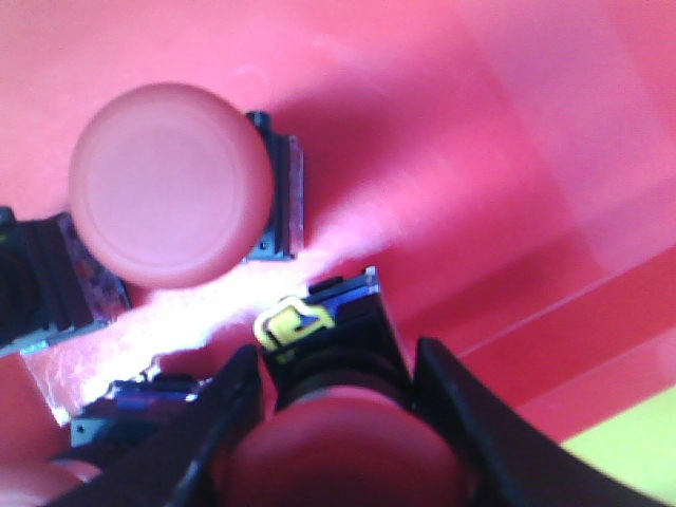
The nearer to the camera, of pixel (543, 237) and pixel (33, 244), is pixel (33, 244).
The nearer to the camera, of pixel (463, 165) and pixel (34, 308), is pixel (34, 308).
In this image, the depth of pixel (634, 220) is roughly 6.4 inches.
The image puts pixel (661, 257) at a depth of 6.2 inches.
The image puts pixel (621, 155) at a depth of 6.4 inches.
